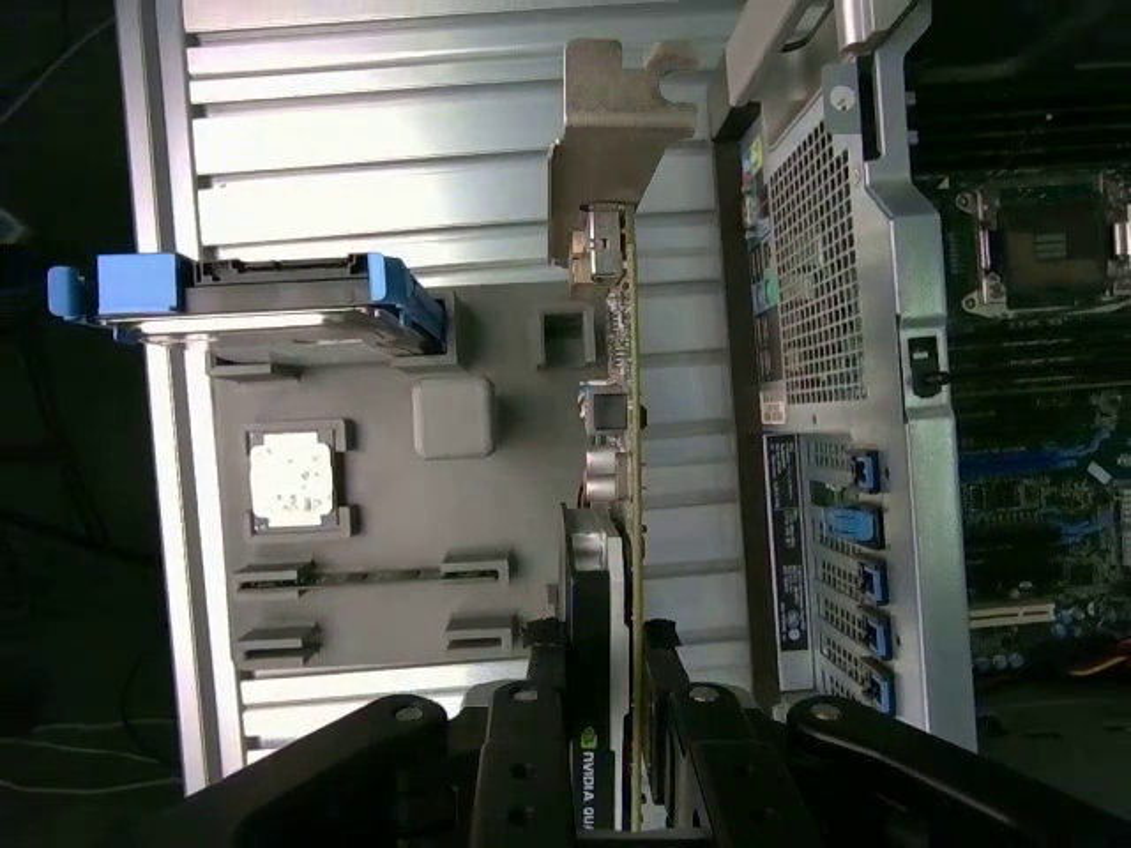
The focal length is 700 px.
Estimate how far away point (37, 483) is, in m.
1.22
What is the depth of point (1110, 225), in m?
0.37
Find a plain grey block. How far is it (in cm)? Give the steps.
Position in the image: (453, 407)
Endpoints: (451, 379), (454, 458)
Size in pixels = sqrt((454 - 451)^2 + (458 - 379)^2) = 79 px
Actual size: about 2.8 cm
Distance = focal length * actual size / size in pixels = 700 * 2.8 / 79 = 24.8 cm
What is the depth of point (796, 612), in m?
0.38
